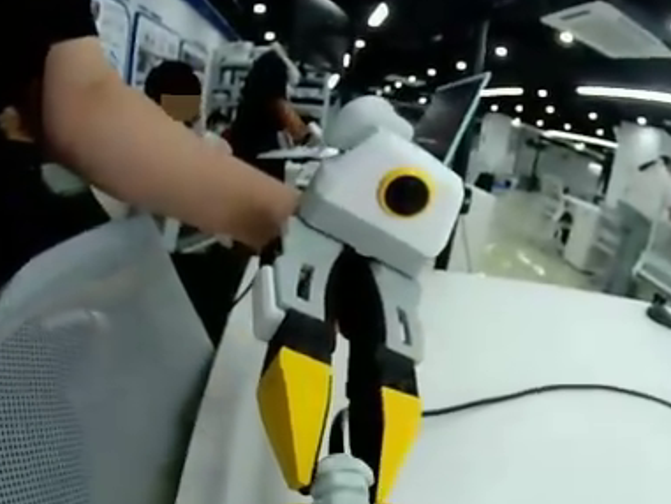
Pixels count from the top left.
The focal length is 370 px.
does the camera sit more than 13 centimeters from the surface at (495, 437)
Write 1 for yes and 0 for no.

1

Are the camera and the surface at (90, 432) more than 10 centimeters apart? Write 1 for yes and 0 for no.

1

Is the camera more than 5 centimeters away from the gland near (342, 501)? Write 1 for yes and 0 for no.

1

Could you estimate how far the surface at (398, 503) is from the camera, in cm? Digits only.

22.4

